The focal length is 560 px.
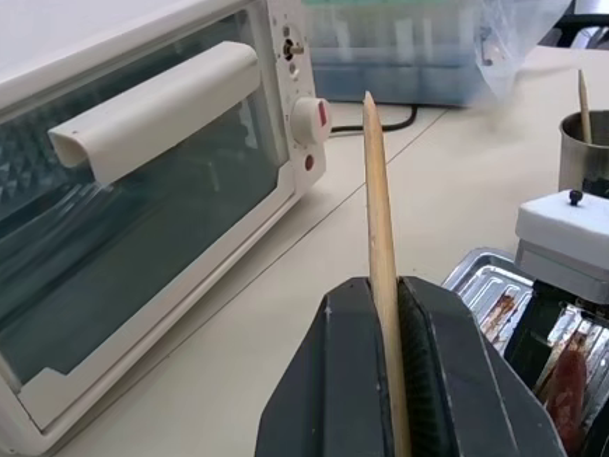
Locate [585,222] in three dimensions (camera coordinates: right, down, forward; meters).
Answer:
(0.107, -0.003, 0.203)

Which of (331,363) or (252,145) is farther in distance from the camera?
(252,145)

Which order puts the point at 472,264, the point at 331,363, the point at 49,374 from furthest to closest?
the point at 472,264 > the point at 49,374 > the point at 331,363

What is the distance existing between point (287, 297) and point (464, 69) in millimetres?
364

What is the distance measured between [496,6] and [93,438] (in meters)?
0.540

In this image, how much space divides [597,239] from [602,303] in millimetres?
29

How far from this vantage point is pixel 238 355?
356 mm

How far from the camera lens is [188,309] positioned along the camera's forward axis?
0.369 m

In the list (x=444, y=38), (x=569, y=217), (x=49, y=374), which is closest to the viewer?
(x=569, y=217)

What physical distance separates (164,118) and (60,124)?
0.053 metres

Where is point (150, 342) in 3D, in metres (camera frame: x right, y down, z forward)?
(-0.095, 0.071, 0.345)

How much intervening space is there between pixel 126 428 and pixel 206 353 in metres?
0.067

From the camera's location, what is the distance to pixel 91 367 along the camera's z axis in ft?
1.026

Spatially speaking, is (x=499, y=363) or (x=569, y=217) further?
(x=569, y=217)

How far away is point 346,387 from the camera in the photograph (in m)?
0.065

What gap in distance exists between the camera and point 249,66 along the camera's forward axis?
0.319 meters

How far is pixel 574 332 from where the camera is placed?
0.315 meters

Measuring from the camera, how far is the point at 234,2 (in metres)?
0.359

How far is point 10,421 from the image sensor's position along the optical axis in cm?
28.4

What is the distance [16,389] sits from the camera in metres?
0.279

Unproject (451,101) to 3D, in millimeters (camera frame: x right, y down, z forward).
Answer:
(170, -147, 639)

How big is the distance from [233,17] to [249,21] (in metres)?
0.017

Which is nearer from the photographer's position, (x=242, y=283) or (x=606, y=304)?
(x=606, y=304)
